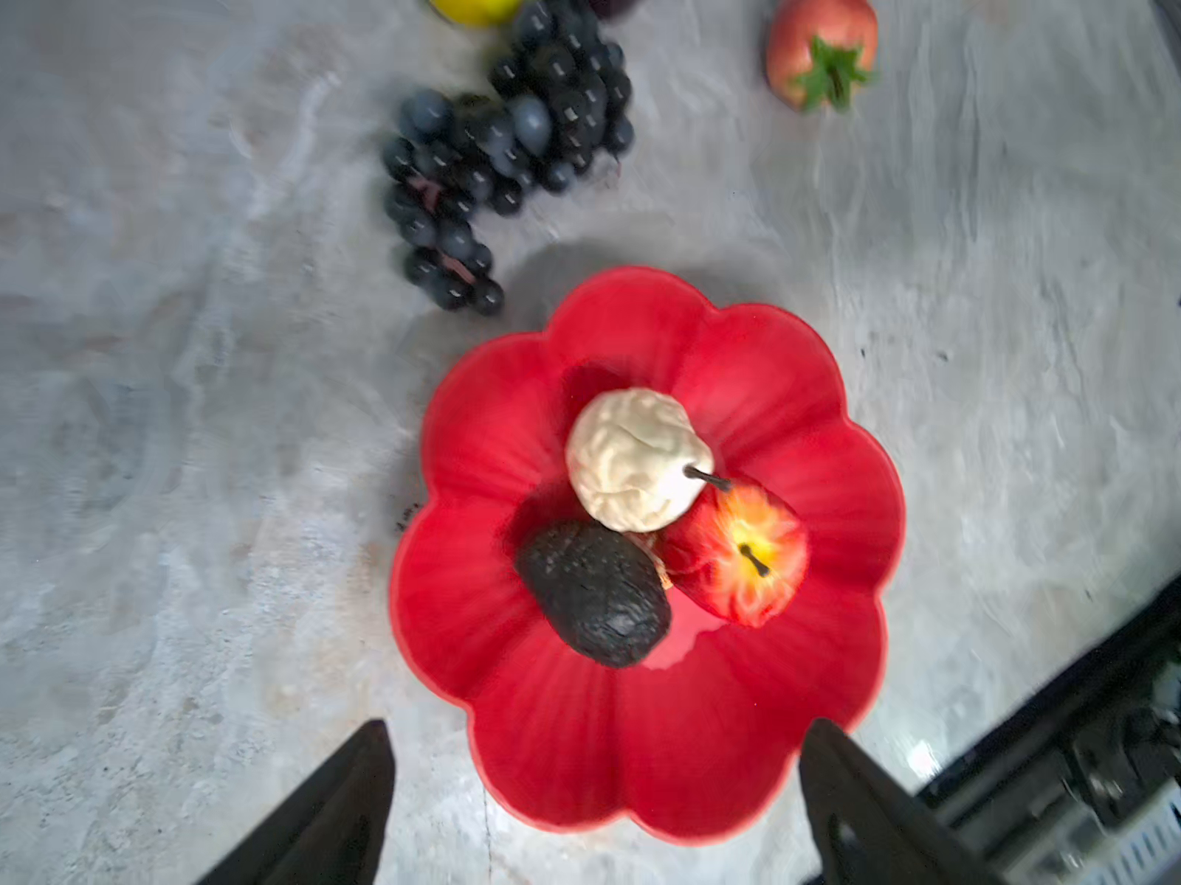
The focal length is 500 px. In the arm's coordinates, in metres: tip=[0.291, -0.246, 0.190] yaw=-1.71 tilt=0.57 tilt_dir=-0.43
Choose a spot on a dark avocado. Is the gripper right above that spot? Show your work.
Dark avocado: pixel (589, 576)
Going straight down, the gripper lands at: (544, 589)
Offset right in the image ≈ 0.020 m
Offset up in the image ≈ 0.007 m
Image right, in the arm's axes = (cos(yaw), sin(yaw)) = (cos(-1.71), sin(-1.71)) = (-0.139, -0.990)
Image up, in the arm's axes = (-sin(yaw), cos(yaw)) = (0.990, -0.139)
Move = offset right * image right + offset up * image up = 0.020 * (-0.139, -0.990) + 0.007 * (0.990, -0.139) = (0.004, -0.021) m
New position = tip + move = (0.291, -0.246) + (0.004, -0.021) = (0.295, -0.267) m
Distance to move = sqrt(0.004^2 + (-0.021)^2) = 0.021 m
Lined up (within 0.02 m)? 0.021 >= 0.02, so no
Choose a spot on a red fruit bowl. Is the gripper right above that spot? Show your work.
Red fruit bowl: pixel (668, 742)
Going straight down, the gripper lands at: (544, 589)
Offset right in the image ≈ 0.065 m
Offset up in the image ≈ -0.078 m
Image right, in the arm's axes = (cos(yaw), sin(yaw)) = (cos(-1.71), sin(-1.71)) = (-0.139, -0.990)
Image up, in the arm's axes = (-sin(yaw), cos(yaw)) = (0.990, -0.139)
Move = offset right * image right + offset up * image up = 0.065 * (-0.139, -0.990) + (-0.078) * (0.990, -0.139) = (-0.086, -0.054) m
New position = tip + move = (0.291, -0.246) + (-0.086, -0.054) = (0.205, -0.300) m
Distance to move = sqrt((-0.086)^2 + (-0.054)^2) = 0.102 m
Lined up (within 0.02 m)? 0.102 >= 0.02, so no
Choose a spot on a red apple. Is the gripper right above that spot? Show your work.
Red apple: pixel (737, 545)
Going straight down, the gripper lands at: (544, 589)
Offset right in the image ≈ 0.085 m
Offset up in the image ≈ 0.020 m
Image right, in the arm's axes = (cos(yaw), sin(yaw)) = (cos(-1.71), sin(-1.71)) = (-0.139, -0.990)
Image up, in the arm's axes = (-sin(yaw), cos(yaw)) = (0.990, -0.139)
Move = offset right * image right + offset up * image up = 0.085 * (-0.139, -0.990) + 0.020 * (0.990, -0.139) = (0.008, -0.087) m
New position = tip + move = (0.291, -0.246) + (0.008, -0.087) = (0.299, -0.333) m
Distance to move = sqrt(0.008^2 + (-0.087)^2) = 0.087 m
Lined up (within 0.02 m)? 0.087 >= 0.02, so no
